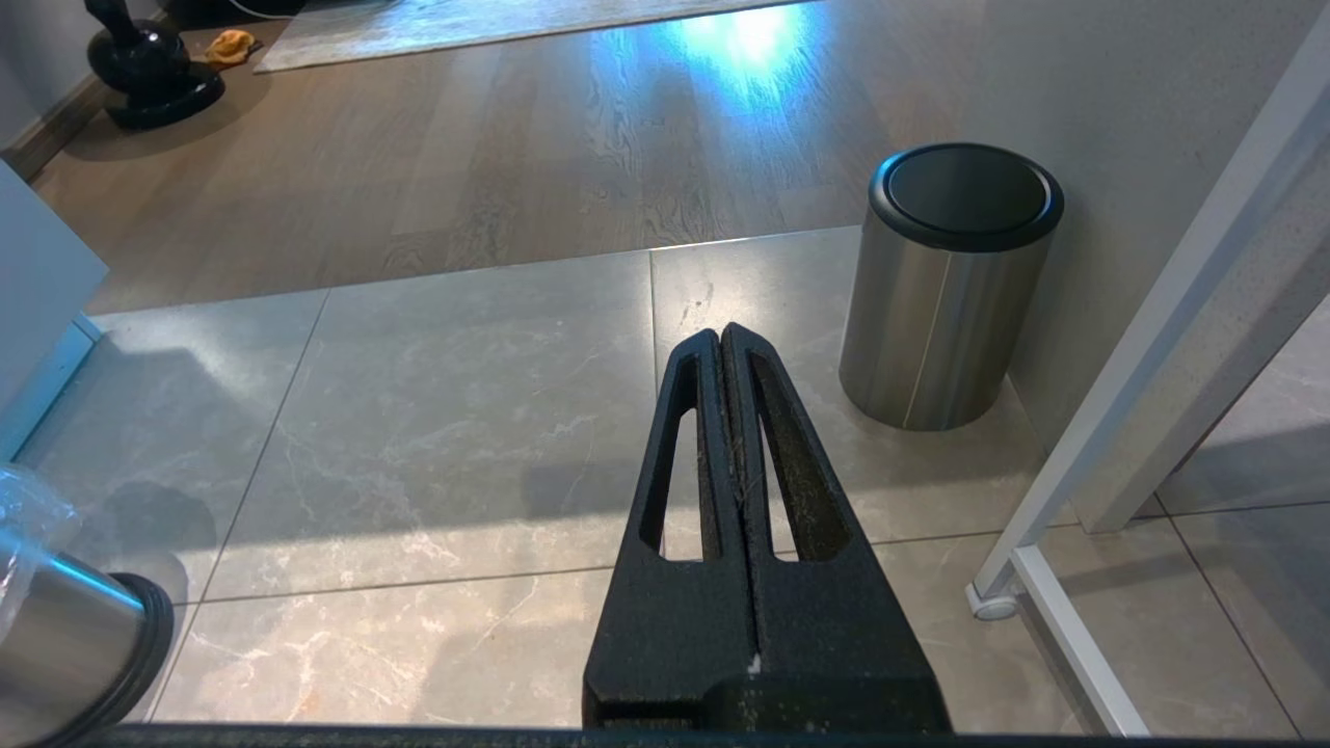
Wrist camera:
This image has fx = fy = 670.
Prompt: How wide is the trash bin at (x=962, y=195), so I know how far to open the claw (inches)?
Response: My estimate is 7.5 in.

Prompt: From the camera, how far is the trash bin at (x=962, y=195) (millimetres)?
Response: Its depth is about 706 mm.

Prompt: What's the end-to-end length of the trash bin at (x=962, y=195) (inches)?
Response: Maybe 13.7 in.

